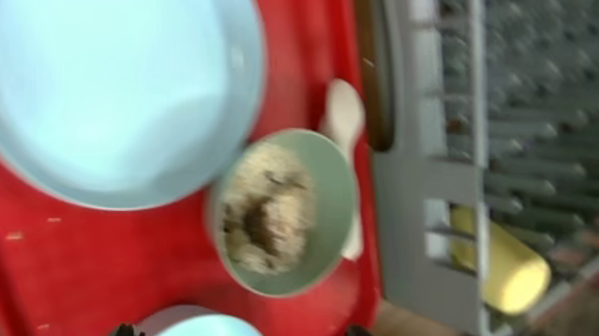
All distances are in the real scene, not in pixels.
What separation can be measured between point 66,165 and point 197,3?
0.14 m

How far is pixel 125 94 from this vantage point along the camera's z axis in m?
0.28

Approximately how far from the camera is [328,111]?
370 mm

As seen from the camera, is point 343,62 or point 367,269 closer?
point 343,62

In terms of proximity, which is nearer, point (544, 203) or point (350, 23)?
point (350, 23)

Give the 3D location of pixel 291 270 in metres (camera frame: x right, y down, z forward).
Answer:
(-0.007, 0.079, 0.351)

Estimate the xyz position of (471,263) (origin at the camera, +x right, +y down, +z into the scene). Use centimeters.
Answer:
(13.9, 7.9, 38.8)

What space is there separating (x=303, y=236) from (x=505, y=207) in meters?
0.18

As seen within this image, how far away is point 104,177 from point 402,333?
1.180 feet

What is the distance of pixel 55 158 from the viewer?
260mm

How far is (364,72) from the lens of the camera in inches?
16.07

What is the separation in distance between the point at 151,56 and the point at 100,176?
84 millimetres

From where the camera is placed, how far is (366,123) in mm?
420

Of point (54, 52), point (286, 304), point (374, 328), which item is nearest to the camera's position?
point (54, 52)

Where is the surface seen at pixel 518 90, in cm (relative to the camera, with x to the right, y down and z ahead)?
(22.8, -8.1, 51.4)

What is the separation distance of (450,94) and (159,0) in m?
0.22

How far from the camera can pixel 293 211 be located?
35.7 cm

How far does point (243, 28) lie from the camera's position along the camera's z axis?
31.5 cm

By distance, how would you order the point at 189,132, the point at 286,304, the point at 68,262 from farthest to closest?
the point at 286,304, the point at 189,132, the point at 68,262

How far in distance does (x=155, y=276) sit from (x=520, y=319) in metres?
0.32

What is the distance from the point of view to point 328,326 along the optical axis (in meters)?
0.42

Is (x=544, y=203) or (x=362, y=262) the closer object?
(x=362, y=262)

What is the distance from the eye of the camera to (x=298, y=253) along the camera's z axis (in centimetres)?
36.0
